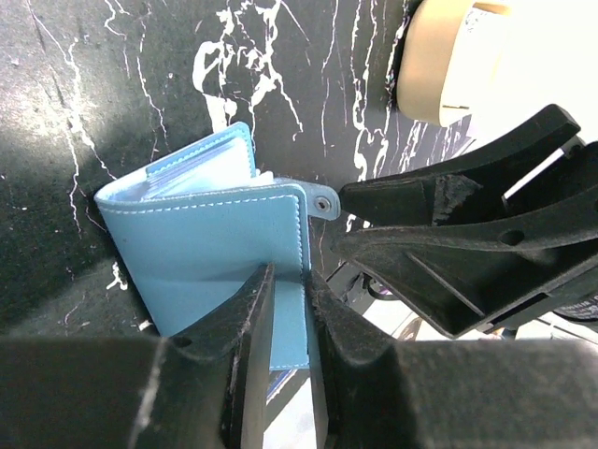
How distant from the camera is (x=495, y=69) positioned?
38.0 centimetres

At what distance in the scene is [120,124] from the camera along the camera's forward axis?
13.2cm

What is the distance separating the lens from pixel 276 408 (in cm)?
35.6

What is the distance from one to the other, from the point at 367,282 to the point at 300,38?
0.313 m

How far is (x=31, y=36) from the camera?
102 mm

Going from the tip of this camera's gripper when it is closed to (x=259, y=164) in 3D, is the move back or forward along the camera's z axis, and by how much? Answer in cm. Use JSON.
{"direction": "forward", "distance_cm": 5.5}

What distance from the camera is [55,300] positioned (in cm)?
13.6

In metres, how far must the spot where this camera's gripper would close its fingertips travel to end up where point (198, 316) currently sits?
0.048

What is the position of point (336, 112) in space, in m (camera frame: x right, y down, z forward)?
(0.030, -0.078, 0.251)

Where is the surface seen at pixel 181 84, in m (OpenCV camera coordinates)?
(-0.045, -0.057, 0.147)

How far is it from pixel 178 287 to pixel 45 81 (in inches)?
3.40

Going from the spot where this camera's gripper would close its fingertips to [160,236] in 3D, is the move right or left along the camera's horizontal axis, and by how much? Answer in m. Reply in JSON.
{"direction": "left", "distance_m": 0.048}

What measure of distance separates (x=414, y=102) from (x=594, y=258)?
201 mm

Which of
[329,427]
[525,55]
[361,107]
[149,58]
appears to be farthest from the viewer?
[525,55]

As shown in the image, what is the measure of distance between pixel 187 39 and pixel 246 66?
0.035 metres

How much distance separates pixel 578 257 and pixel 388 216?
0.096 metres

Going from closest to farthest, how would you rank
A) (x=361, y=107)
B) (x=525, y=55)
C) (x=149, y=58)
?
(x=149, y=58) → (x=361, y=107) → (x=525, y=55)

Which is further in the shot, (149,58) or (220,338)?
(149,58)

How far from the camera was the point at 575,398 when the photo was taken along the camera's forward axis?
3.1 centimetres

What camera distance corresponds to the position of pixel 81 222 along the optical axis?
0.134 m

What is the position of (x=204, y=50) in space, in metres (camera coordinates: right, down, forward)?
(-0.036, -0.072, 0.149)

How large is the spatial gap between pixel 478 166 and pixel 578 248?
2.45 inches

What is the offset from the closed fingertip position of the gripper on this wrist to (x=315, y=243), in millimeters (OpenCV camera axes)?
(20, -6, 146)

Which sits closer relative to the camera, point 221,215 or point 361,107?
point 221,215

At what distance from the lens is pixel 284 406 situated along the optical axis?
14.65 inches

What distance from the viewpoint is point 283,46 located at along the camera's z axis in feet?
0.609

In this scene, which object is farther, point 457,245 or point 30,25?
point 457,245
